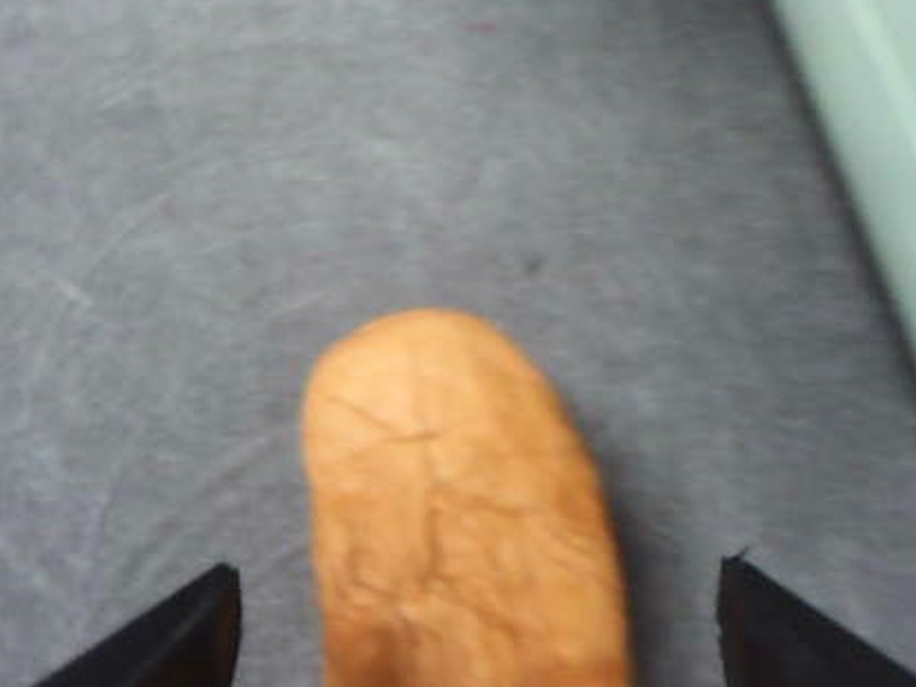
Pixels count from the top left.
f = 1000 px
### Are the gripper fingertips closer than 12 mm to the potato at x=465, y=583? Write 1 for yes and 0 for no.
0

